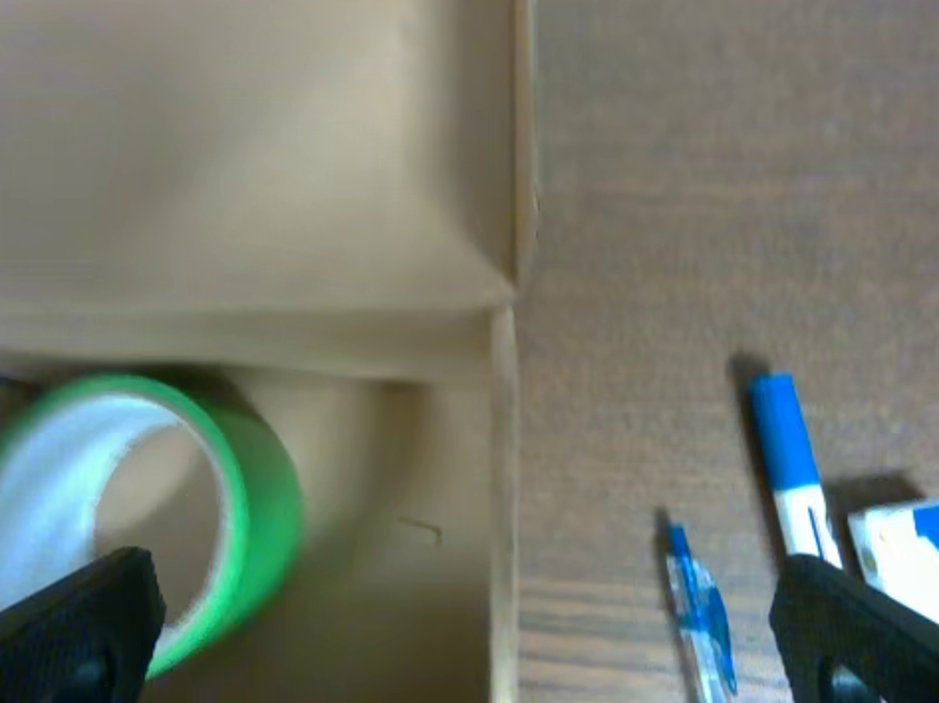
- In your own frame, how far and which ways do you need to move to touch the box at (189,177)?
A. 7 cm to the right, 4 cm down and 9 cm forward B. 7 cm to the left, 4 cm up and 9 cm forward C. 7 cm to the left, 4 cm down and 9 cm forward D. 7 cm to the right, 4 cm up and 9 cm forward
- B
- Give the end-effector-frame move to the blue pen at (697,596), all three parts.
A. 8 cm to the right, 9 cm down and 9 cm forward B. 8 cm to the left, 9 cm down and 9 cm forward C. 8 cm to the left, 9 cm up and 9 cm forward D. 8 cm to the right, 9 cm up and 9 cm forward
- A
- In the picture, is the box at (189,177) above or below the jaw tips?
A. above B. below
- A
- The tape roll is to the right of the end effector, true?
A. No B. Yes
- A
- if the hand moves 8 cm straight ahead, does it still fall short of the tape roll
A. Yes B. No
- A
